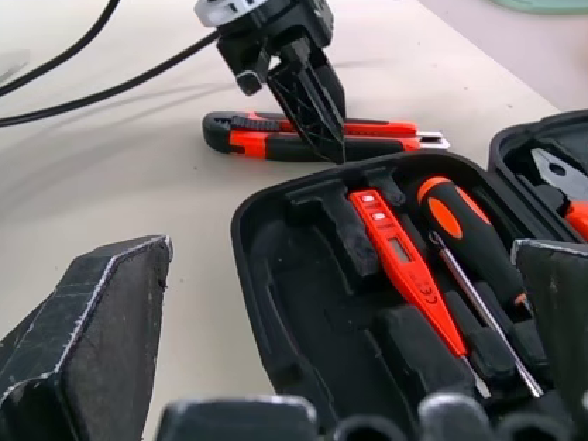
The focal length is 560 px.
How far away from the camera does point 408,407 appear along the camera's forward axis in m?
0.220

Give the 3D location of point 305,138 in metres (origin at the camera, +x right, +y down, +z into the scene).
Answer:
(0.007, -0.048, 0.334)

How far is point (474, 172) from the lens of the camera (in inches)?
11.72

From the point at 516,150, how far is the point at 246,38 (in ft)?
0.548

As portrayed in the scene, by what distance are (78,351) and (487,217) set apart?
9.75 inches

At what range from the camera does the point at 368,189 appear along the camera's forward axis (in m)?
0.300

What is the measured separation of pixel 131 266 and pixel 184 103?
0.336 metres

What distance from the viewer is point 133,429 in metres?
0.078

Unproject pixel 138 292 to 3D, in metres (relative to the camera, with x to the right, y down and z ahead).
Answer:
(-0.023, 0.011, 0.084)

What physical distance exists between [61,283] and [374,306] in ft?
0.668

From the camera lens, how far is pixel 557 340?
0.087 meters

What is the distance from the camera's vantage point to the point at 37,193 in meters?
0.335

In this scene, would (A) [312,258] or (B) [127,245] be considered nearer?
(B) [127,245]

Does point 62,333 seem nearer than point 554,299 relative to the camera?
Yes

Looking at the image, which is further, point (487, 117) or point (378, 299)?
point (487, 117)

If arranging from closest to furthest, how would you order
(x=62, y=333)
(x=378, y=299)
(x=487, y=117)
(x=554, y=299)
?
(x=62, y=333), (x=554, y=299), (x=378, y=299), (x=487, y=117)

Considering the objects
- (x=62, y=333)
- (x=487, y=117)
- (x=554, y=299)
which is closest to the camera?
(x=62, y=333)

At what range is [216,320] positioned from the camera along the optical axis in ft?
0.874

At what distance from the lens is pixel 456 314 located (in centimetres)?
24.0

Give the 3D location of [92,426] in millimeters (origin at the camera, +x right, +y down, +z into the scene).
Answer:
(-23, 24, 64)

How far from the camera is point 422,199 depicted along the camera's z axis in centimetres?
29.5

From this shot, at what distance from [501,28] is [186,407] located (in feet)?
1.666

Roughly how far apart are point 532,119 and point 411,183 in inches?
5.32
